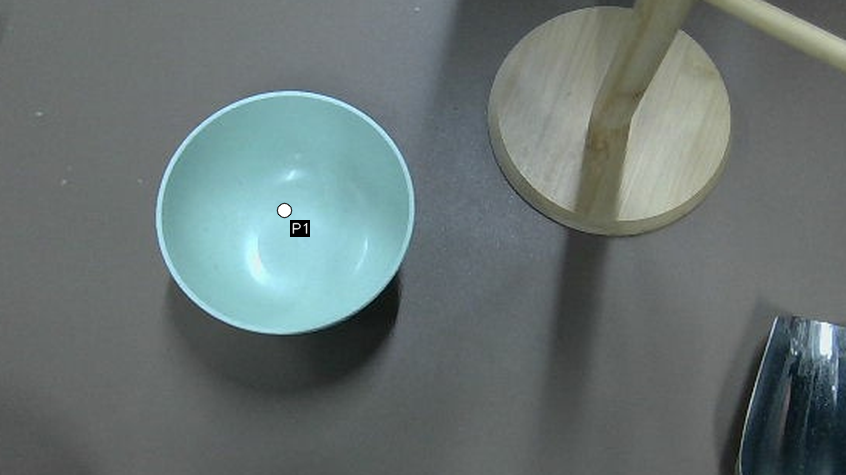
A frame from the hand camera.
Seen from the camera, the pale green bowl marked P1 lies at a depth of 0.421m.
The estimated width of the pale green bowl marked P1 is 0.134m.
